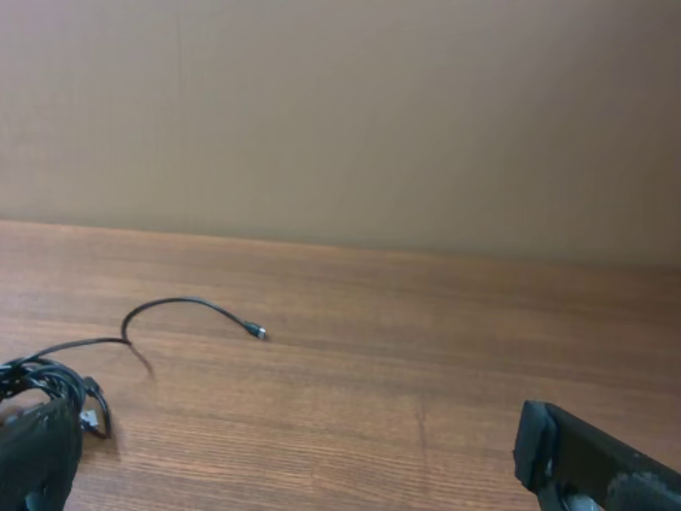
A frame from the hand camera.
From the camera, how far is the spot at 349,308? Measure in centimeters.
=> roughly 48.7 cm
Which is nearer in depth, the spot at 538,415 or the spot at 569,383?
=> the spot at 538,415
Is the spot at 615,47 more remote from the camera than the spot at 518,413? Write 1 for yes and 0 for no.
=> 1
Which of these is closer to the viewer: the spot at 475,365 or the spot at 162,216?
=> the spot at 475,365
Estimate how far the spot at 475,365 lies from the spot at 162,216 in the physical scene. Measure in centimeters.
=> roughly 45.8 cm
